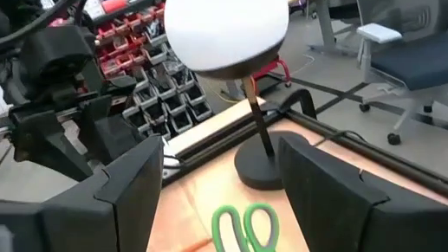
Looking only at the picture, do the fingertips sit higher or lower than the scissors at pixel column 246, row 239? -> Higher.
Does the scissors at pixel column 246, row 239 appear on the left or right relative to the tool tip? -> Right.
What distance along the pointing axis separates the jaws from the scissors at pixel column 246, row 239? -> ~12.8 cm.
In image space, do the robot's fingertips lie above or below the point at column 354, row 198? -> Above.
